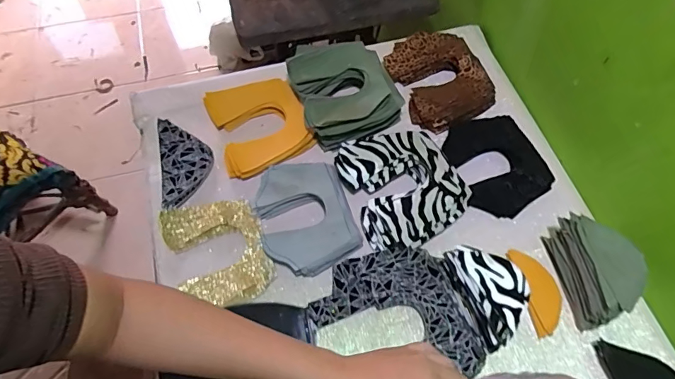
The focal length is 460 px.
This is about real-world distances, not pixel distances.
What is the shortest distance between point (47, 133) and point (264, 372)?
1550mm

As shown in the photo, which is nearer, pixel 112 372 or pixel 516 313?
pixel 516 313

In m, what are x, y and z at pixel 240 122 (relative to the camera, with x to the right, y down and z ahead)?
(-0.155, -0.106, 0.731)

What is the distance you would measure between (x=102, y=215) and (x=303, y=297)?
1.073 meters

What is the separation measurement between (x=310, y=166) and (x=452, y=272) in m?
0.240

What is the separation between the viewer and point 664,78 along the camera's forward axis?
495mm

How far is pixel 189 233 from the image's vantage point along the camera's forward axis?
2.064ft

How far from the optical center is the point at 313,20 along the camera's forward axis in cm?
86.0

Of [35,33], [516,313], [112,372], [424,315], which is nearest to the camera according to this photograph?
[516,313]

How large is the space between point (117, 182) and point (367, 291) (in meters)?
1.200

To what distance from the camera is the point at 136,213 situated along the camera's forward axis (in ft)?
4.836

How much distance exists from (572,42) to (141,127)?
65.1 centimetres

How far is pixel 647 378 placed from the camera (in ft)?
1.715

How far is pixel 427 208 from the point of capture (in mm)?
601

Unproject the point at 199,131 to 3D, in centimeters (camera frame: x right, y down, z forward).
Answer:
(-21.7, -9.1, 72.3)

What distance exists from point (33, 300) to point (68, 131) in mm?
1507

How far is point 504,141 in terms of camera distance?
69.6 cm

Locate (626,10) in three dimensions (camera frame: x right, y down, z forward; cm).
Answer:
(33.2, -20.6, 52.7)

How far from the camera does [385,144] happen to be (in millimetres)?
655

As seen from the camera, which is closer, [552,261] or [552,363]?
[552,363]

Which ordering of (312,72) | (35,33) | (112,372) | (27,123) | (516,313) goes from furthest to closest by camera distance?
(35,33) → (27,123) → (112,372) → (312,72) → (516,313)

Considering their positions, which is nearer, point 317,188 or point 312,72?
point 317,188

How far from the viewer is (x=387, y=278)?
0.579m
